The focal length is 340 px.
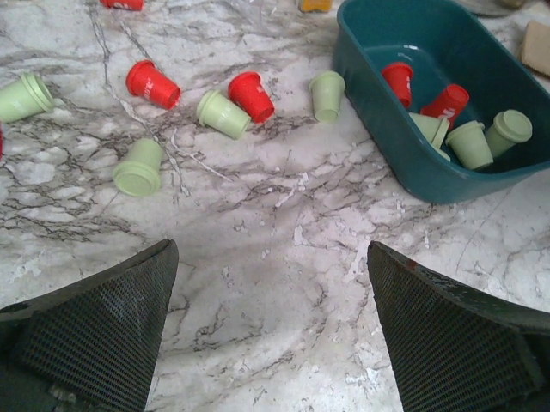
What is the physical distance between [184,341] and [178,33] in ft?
1.106

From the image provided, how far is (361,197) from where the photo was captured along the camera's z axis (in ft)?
1.011

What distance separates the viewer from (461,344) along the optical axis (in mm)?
71

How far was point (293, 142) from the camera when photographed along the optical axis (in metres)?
0.329

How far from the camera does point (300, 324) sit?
0.806 feet

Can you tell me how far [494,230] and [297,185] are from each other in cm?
18.9

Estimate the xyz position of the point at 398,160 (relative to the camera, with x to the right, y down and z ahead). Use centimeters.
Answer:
(11.3, -4.2, 30.6)

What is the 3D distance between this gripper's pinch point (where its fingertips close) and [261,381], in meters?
0.124

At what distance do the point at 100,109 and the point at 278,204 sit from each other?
0.193 metres

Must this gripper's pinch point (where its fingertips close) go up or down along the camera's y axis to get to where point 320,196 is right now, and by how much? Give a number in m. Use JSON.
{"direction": "up", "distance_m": 0.027}

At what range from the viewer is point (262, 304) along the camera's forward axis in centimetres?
24.9

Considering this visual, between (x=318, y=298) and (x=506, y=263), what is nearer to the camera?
(x=318, y=298)

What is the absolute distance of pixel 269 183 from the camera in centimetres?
30.2

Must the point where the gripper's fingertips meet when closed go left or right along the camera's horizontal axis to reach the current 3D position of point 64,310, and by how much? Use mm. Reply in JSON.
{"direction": "left", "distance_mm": 42}

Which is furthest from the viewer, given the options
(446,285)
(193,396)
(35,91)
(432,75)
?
(432,75)

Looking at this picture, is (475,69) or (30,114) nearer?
(30,114)

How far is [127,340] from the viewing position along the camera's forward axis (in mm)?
103

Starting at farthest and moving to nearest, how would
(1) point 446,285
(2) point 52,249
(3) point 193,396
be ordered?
(2) point 52,249, (3) point 193,396, (1) point 446,285

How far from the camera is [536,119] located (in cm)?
32.5

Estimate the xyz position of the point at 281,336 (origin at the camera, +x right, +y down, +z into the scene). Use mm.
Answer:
(5, 93, 240)

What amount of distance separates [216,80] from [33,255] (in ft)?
0.768

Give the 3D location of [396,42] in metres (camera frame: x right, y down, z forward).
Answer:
(0.152, -0.205, 0.415)

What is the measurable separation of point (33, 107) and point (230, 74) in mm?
187

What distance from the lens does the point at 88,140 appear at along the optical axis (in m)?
0.299

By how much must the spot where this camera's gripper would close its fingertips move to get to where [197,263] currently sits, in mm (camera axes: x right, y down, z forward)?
(-53, 25, 108)

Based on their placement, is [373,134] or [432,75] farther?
[432,75]

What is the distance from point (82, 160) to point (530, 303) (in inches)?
15.74
